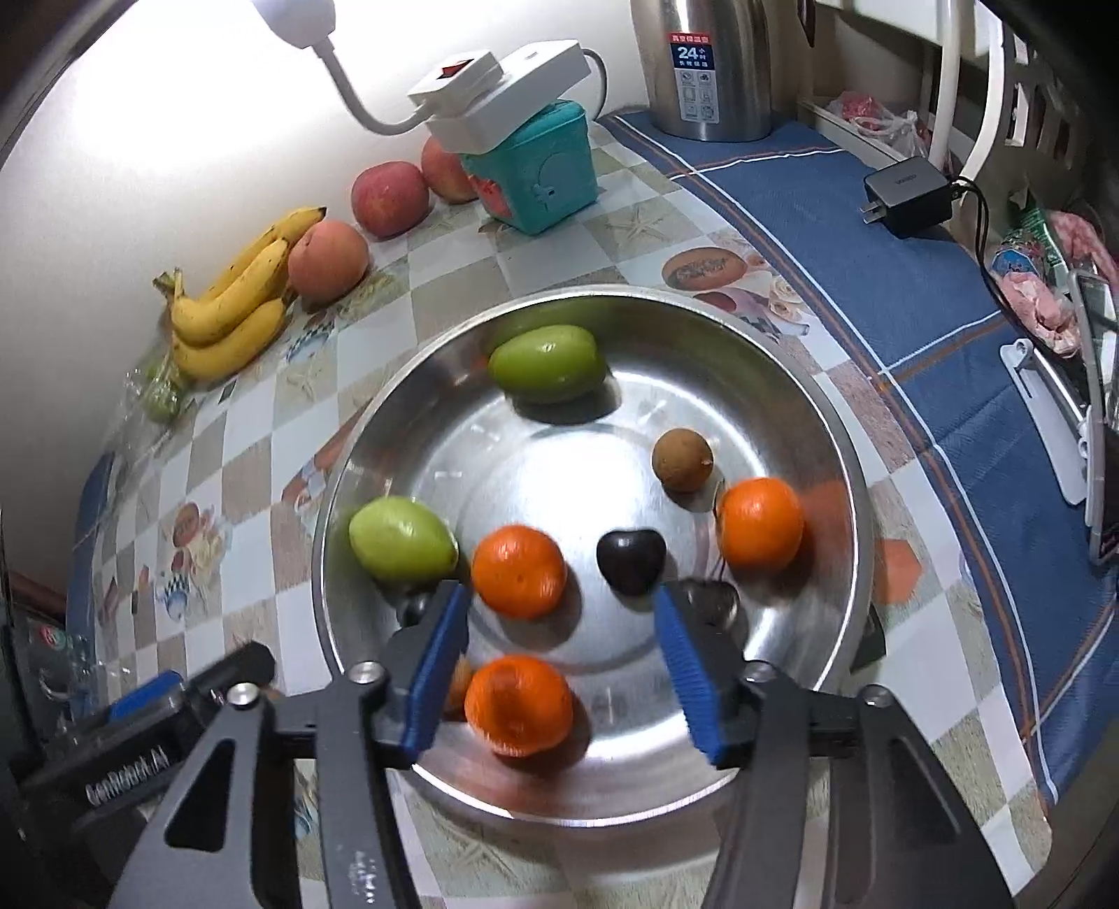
### What depth does the camera see the steel bowl at in centimeters?
21.5cm

### Before I do anything, I need to know how wide the small brown kiwi @ (x=682, y=452) is. (in centimeters)
2.5cm

### what's the real distance the steel bowl @ (x=440, y=437) to the teal box @ (x=538, y=178)
(in centimeters)
18.2cm

